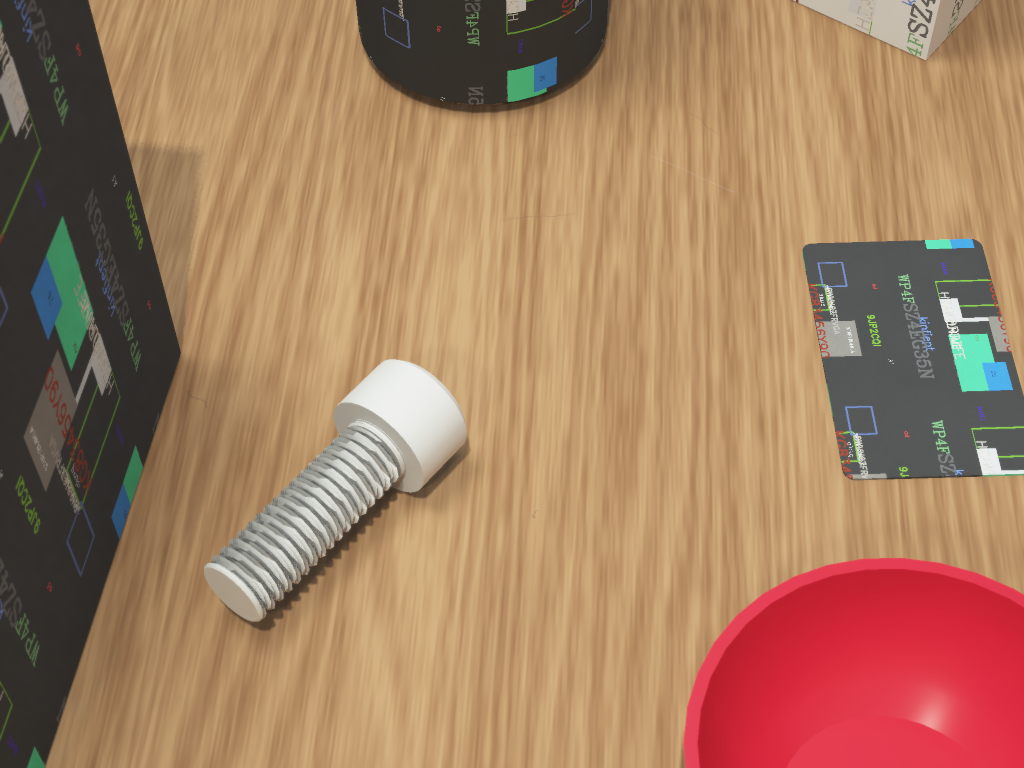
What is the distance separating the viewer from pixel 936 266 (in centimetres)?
49.6

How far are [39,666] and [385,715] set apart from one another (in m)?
0.083

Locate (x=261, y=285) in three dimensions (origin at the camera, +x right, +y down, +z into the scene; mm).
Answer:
(-74, -29, 496)

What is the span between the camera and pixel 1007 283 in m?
0.493

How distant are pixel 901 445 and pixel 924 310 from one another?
1.97 inches

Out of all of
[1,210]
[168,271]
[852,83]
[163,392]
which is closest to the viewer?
[1,210]

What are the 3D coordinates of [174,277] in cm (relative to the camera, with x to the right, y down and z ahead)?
(-10.0, -3.2, 49.8)

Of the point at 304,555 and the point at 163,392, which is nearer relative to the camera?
the point at 304,555

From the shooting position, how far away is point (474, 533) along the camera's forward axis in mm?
441

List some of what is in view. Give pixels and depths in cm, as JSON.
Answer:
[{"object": "bolt", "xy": [342, 483], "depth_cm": 42.4}]

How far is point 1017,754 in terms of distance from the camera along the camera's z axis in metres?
0.391

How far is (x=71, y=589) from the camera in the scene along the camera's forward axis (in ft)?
1.335

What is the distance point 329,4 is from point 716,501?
0.778 feet

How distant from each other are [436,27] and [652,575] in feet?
0.614

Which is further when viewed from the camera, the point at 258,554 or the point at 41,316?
the point at 258,554

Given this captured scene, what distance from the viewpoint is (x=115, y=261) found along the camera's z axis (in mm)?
415

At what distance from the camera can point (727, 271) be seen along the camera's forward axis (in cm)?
49.7

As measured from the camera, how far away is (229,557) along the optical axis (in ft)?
1.340
